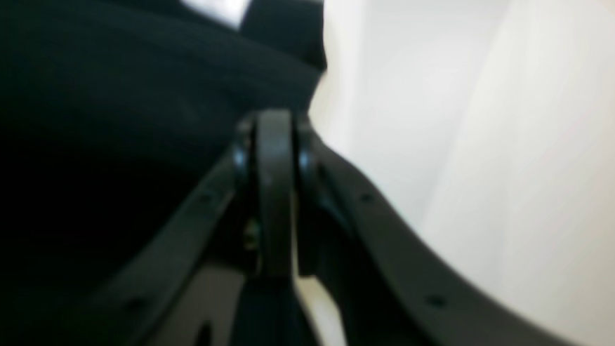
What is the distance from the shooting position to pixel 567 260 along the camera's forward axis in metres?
0.317

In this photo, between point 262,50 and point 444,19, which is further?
point 444,19

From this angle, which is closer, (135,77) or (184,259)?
(184,259)

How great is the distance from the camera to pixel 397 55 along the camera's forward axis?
0.834ft

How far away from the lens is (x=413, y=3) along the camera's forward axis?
26.3cm

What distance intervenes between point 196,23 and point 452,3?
188 millimetres

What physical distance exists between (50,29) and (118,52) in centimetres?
2.9

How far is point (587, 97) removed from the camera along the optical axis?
338 mm

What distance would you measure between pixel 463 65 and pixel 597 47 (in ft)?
0.539

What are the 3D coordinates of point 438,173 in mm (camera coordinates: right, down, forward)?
(88, 0, 266)

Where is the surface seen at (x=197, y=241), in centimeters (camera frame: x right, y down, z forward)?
(-2.0, 1.3, 7.0)

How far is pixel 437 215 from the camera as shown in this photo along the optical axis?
264 mm

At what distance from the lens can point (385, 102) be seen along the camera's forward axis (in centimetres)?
24.9

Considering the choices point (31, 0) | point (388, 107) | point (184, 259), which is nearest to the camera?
point (184, 259)

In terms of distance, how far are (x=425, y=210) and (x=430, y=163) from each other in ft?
0.104

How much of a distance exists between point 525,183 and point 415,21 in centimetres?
14.9

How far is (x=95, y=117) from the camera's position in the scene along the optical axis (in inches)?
6.51

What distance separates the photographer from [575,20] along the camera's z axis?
339 mm

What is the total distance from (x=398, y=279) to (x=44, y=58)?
0.174 metres

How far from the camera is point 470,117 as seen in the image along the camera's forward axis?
0.915ft

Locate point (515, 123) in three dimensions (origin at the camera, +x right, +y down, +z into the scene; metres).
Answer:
(0.157, -0.037, 0.298)

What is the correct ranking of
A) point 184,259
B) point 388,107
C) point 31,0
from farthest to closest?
point 388,107
point 31,0
point 184,259
